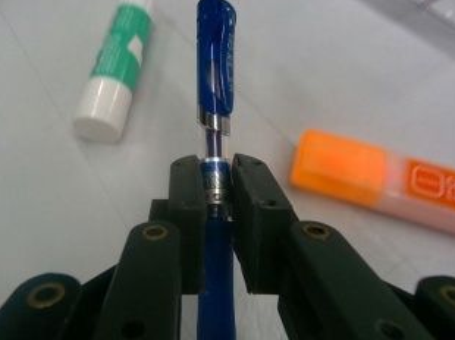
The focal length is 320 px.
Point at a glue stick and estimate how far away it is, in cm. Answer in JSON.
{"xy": [429, 194], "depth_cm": 12.9}
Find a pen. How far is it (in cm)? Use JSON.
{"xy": [215, 9], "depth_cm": 9.8}
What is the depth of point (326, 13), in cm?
20.3
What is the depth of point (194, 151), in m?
0.168
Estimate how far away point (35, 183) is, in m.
0.169
